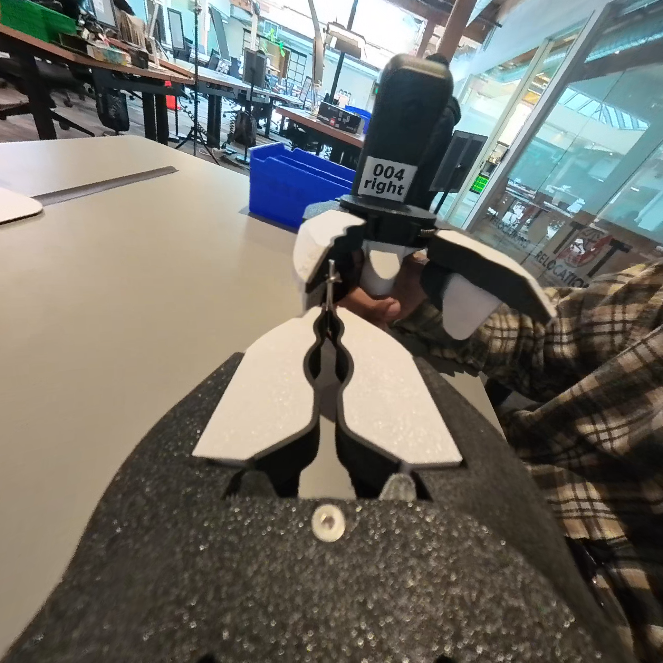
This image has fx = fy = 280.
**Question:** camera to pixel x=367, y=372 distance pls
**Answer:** Close to 8.8 centimetres.

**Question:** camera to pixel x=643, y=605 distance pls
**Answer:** Close to 21.1 centimetres.

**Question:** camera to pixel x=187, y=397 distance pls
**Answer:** Close to 7.8 centimetres.

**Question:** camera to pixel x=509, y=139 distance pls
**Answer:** Close to 405.3 centimetres.

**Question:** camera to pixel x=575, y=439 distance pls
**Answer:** Close to 31.1 centimetres.

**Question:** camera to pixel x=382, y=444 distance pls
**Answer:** Close to 6.7 centimetres.

